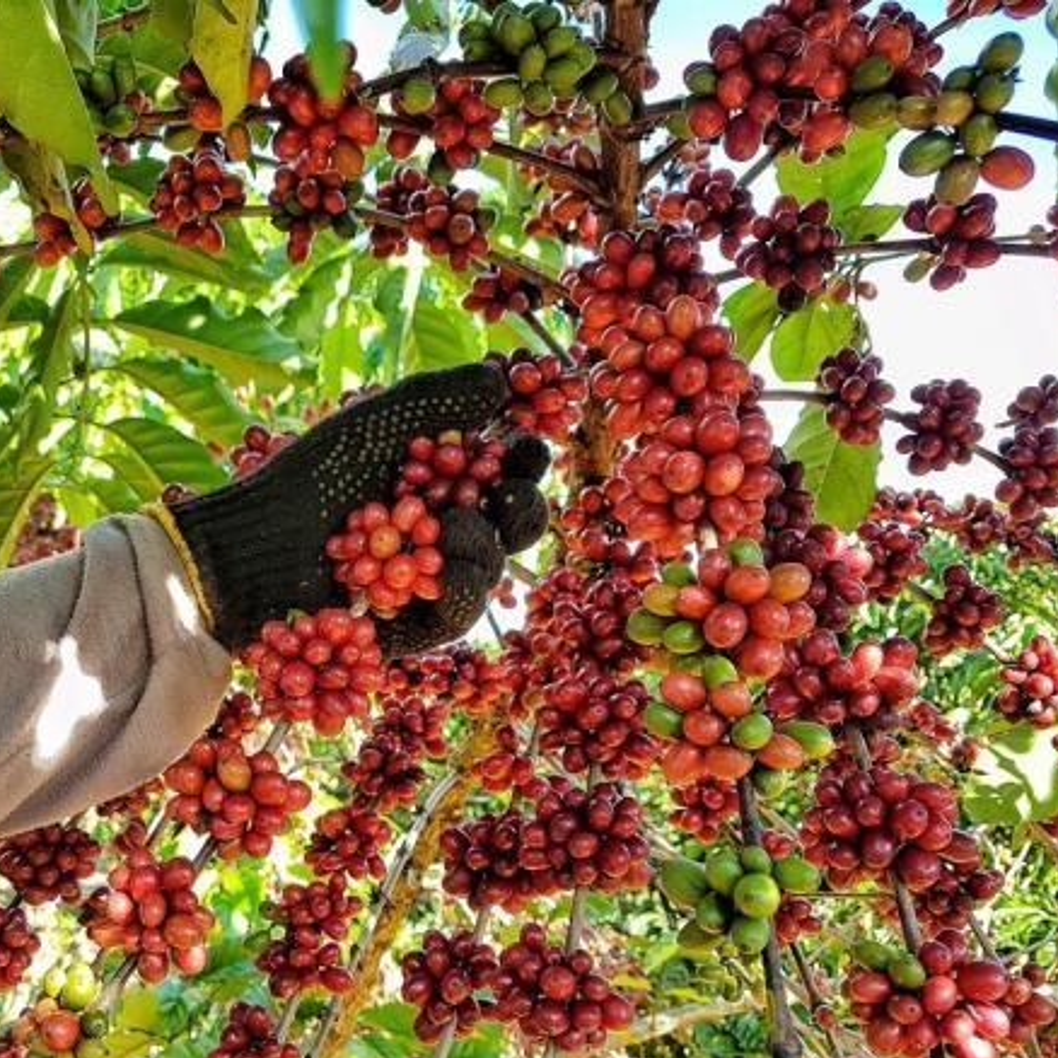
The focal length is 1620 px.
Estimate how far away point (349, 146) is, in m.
0.657
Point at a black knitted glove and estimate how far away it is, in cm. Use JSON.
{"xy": [344, 477], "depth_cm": 73.4}
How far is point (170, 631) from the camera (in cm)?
71.5
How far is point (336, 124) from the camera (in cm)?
65.1
